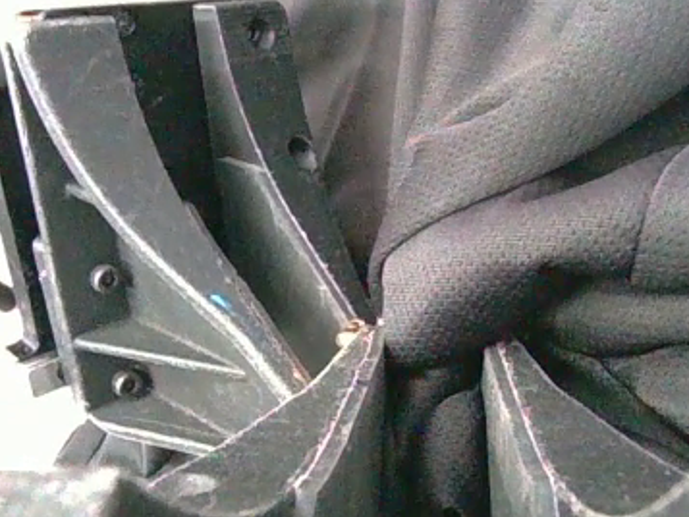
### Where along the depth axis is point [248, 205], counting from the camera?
19.2 centimeters

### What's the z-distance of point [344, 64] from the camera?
24.6 centimeters

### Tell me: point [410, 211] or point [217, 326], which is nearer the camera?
point [410, 211]

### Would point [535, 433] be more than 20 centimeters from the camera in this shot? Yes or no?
no

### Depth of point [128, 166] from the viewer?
17.4 centimeters

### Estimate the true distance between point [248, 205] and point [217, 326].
3.3 centimeters

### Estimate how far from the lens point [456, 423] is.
13.0 centimeters

